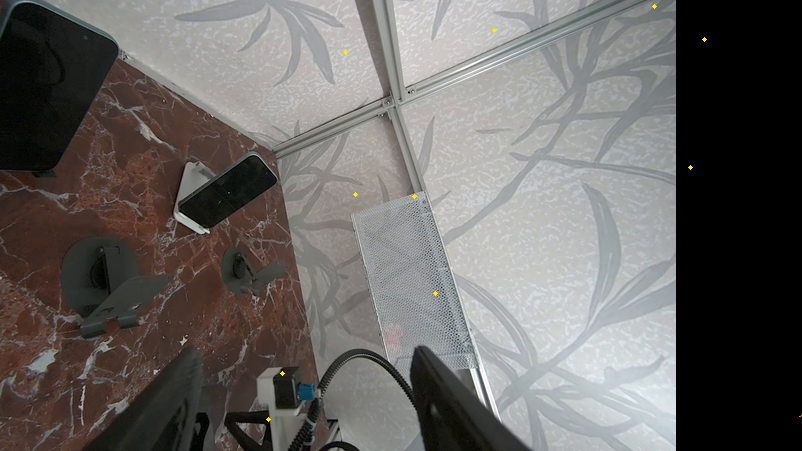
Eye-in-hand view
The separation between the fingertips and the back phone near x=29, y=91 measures 281 millimetres.
